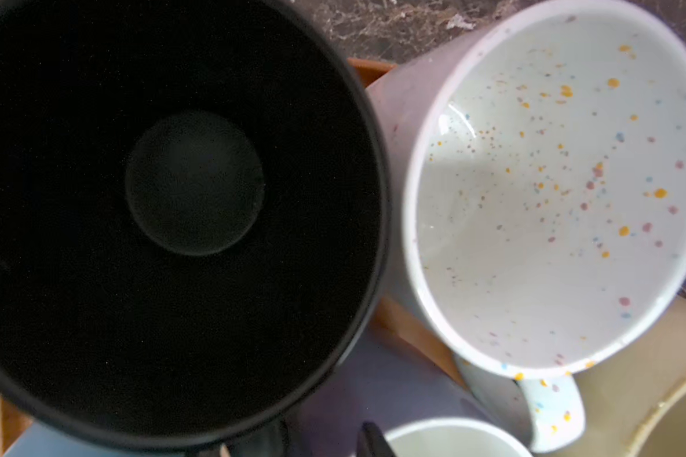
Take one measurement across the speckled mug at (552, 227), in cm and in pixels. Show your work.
Physical size ≈ 11.7 cm
Opposite edges: (531, 7), (574, 439)
Apparent size = √((574 - 531)² + (439 - 7)²) = 434 px
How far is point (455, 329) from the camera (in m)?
0.10
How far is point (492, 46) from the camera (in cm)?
8.6
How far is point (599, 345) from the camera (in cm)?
10.8
